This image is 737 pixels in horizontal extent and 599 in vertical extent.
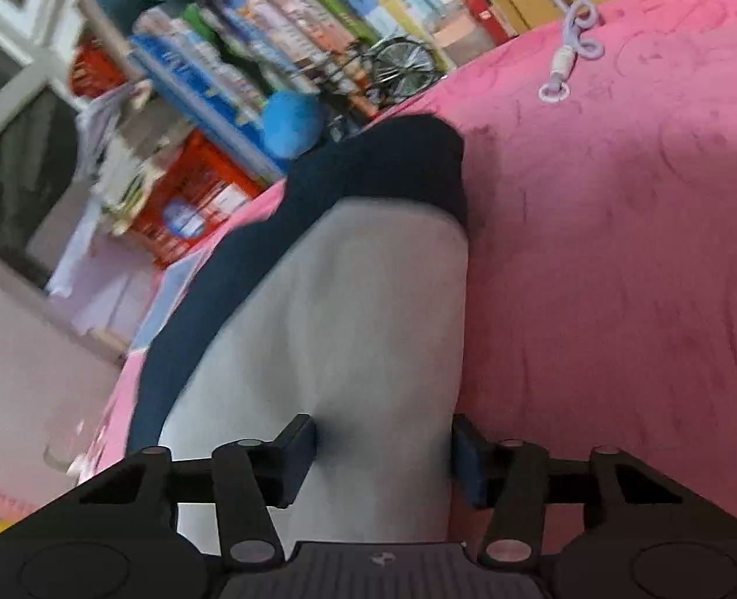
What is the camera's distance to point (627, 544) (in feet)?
0.166

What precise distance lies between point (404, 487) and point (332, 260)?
8.9 cm

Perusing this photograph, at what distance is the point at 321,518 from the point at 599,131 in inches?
8.87

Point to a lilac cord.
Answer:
(566, 57)

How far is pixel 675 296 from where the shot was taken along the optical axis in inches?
5.11

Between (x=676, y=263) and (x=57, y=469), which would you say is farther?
(x=57, y=469)

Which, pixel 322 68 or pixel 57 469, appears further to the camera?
pixel 57 469

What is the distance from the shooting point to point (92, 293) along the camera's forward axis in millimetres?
677

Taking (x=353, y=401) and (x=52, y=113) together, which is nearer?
(x=353, y=401)

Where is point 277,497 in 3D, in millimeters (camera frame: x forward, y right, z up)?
(98, -23, -48)

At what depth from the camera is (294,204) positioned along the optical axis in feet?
0.635

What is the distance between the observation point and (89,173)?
58.1cm

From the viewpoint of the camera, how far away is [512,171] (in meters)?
0.236

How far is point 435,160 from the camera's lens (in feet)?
0.653

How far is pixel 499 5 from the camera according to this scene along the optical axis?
0.307 m

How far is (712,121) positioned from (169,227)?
720 mm

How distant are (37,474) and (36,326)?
24.9cm

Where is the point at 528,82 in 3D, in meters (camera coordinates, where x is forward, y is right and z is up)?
(0.280, 0.116, 0.162)
